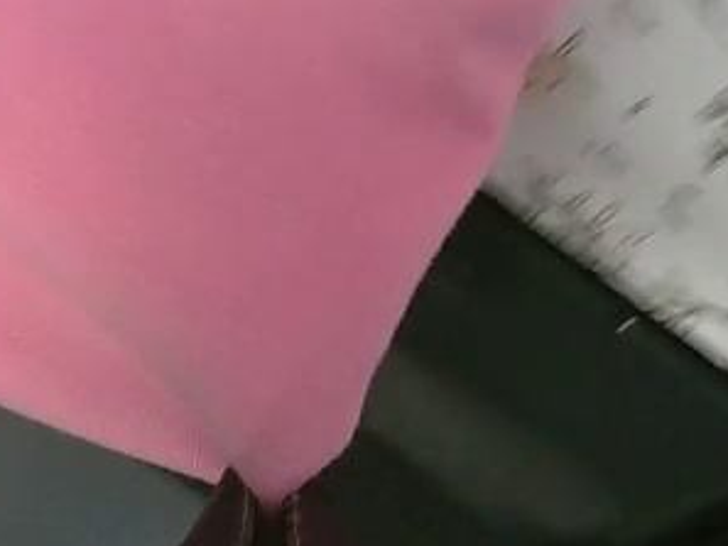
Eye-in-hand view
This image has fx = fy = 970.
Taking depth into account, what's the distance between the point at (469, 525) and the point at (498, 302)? It's about 6.5 cm.
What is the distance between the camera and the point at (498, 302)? About 18.1 cm.
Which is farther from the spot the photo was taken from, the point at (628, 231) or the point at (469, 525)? That's the point at (469, 525).
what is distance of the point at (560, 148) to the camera Looks like 16.1 cm.
